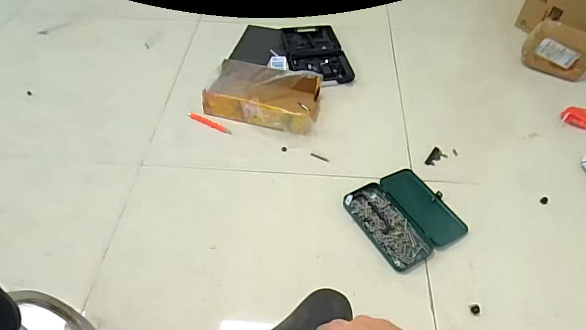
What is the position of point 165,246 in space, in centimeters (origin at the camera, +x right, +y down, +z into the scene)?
(-31.8, 20.4, 104.0)

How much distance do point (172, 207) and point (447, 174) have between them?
0.773m

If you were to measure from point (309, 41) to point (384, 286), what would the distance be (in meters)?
0.966

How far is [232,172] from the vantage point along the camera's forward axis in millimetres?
1191

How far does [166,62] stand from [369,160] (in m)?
0.819

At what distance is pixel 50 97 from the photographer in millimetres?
1350

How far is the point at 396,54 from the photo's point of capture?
5.064 feet

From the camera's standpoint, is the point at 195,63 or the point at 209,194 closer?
the point at 209,194

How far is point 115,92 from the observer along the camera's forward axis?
1401 mm

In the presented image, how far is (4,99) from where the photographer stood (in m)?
1.305

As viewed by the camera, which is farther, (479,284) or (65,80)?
(65,80)

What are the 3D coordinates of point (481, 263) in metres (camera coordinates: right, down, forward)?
(0.456, 0.239, 1.006)

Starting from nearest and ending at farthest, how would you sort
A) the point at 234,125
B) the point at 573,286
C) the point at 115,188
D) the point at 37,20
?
the point at 573,286
the point at 115,188
the point at 234,125
the point at 37,20

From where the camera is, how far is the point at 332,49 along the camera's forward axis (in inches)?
60.55

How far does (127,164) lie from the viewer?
1221 millimetres

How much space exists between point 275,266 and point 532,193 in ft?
2.414

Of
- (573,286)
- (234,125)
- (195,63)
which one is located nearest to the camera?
(573,286)

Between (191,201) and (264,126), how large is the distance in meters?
0.345

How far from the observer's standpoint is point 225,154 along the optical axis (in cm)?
126.5

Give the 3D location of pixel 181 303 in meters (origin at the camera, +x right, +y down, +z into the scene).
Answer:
(-0.261, 0.323, 0.971)

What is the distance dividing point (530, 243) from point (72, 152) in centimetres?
126.5

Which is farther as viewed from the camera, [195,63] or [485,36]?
[485,36]

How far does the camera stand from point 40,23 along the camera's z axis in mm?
1692
